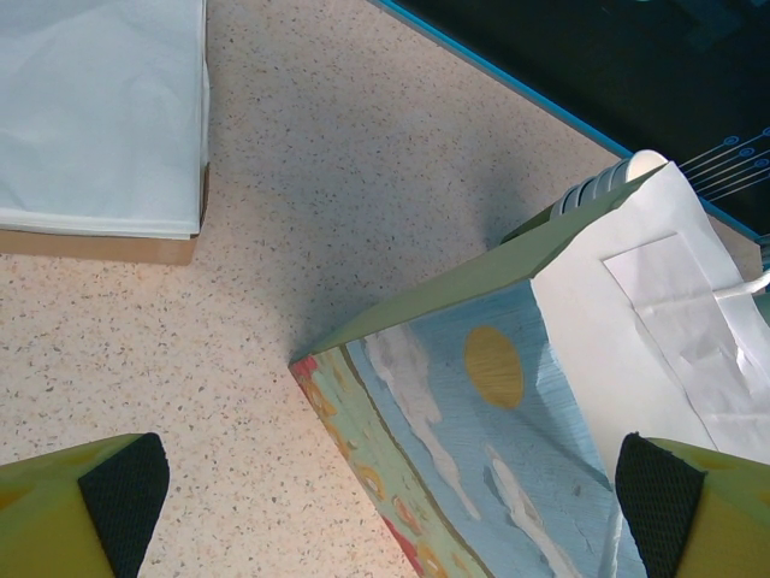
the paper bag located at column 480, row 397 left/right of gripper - right
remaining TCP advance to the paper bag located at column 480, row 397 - 7.1 cm
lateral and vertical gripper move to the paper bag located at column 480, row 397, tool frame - 3.3 cm right, then 4.3 cm down
